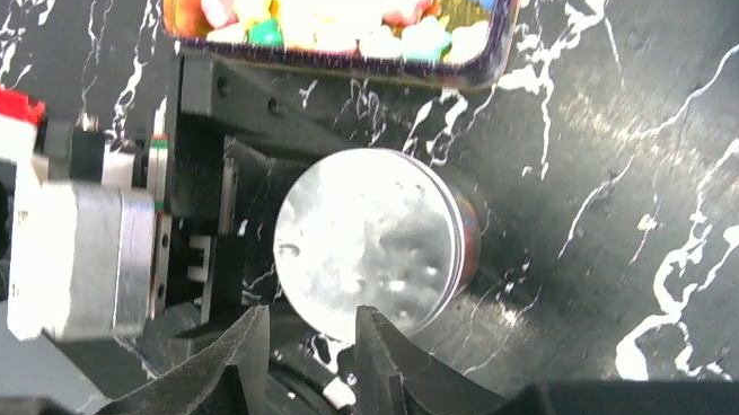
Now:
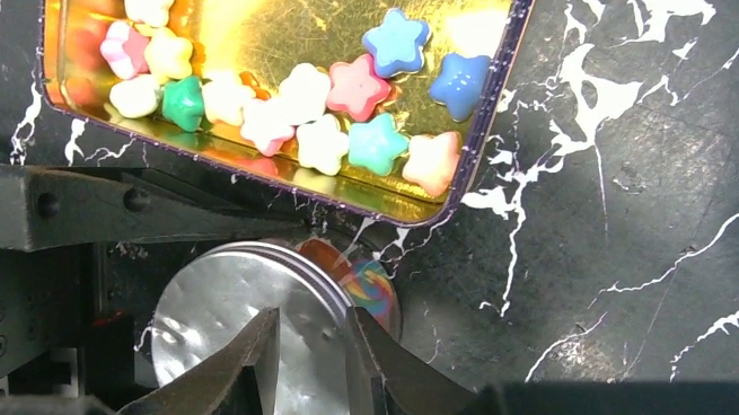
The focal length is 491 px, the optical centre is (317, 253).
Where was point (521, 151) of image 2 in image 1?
[544, 33]
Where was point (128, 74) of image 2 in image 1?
[220, 23]
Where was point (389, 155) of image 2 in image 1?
[436, 46]
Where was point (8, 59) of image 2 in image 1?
[116, 41]
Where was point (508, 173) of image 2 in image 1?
[535, 52]
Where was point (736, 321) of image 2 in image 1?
out of view
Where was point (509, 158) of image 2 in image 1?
[534, 41]
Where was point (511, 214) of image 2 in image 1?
[541, 89]
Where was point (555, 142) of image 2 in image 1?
[571, 22]
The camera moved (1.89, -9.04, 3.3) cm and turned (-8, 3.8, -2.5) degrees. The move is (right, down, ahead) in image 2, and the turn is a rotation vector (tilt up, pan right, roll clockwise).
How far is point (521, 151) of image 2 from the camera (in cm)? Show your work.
In image 1: (544, 33)
Lens distortion: small
Corrected for the turn = (544, 33) rotated by (8, -3.8, 2.5) degrees = (532, -37)
Parallax in y = -37 - 151 = -188 px
Pixels from centre = -37 - 253 = -290 px
Depth = (focal length * move down - pixels from centre * move ahead) / parallax = (491 * (-9.04) - (-290) * 3.3) / (-188) = (-4438.64 - (-957)) / (-188) = -3481.64 / (-188) = 18.5 cm
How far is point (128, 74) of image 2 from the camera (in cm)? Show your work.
In image 1: (220, 23)
Lens distortion: small
Corrected for the turn = (220, 23) rotated by (8, -3.8, 2.5) degrees = (189, -77)
Parallax in y = -77 - 74 = -151 px
Pixels from centre = -77 - 253 = -330 px
Depth = (focal length * move down - pixels from centre * move ahead) / parallax = (491 * (-9.04) - (-330) * 3.3) / (-151) = (-4438.64 - (-1089)) / (-151) = -3349.64 / (-151) = 22.2 cm
